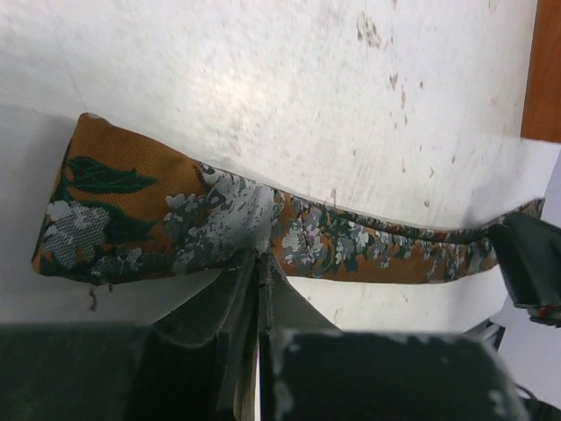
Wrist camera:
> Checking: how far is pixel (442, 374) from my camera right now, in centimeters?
It's roughly 3.1 centimeters from the lens.
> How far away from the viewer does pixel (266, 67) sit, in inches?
Looks like 5.3 inches.
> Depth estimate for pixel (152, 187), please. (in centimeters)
Its depth is about 10.6 centimeters.
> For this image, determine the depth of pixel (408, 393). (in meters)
The depth is 0.030 meters.
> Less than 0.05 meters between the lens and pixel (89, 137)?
no
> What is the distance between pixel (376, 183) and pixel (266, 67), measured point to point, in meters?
I'd say 0.107 meters.
